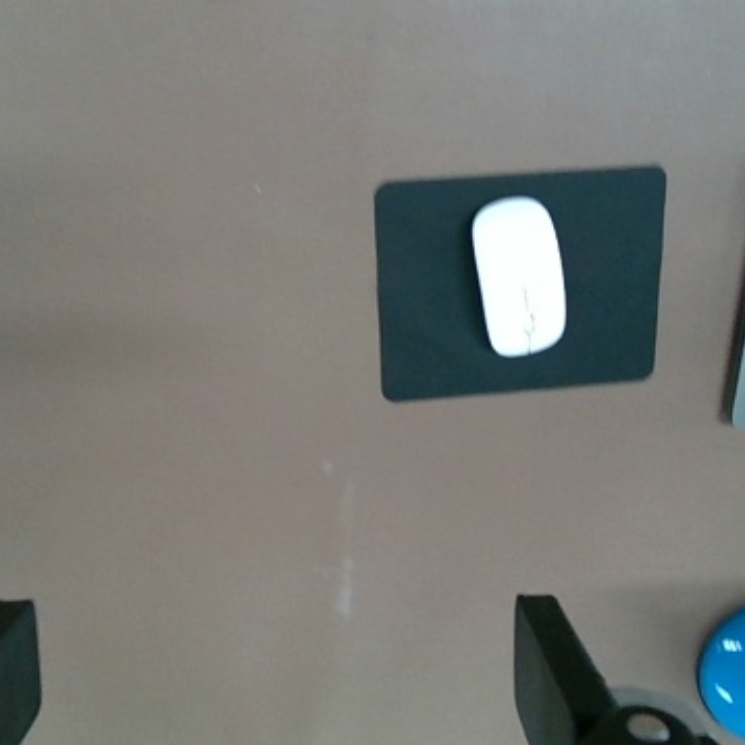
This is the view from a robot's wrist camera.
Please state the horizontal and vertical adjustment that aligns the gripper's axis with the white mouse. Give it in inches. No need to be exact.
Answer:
right 5 in and up 3 in
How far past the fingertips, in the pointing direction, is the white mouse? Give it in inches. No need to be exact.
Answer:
~15 in
